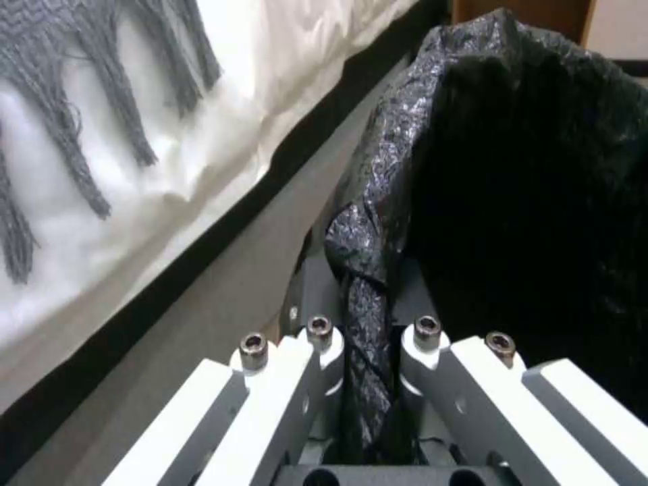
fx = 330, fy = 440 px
> Which is closer to where the photo was taken from, pixel (564, 121) or pixel (190, 122)? Tell me briefly.
Should be pixel (564, 121).
> Does pixel (505, 396) or pixel (565, 152) sit farther from the camera? Answer in a sentence.
Pixel (565, 152) is deeper.
> Depth of pixel (138, 325) from the viewer, in cm? A rough figure will do. Answer in a sentence.
I'd estimate 39 centimeters.
